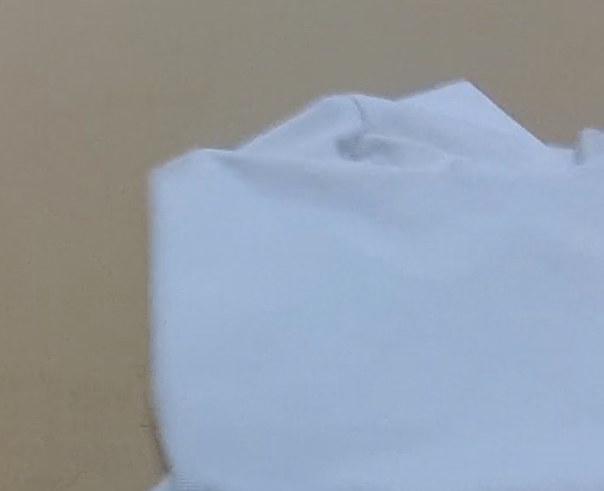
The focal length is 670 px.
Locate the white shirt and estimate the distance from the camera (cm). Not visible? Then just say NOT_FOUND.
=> (530, 327), 19.1 centimeters
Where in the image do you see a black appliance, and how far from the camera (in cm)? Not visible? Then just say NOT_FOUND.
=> NOT_FOUND
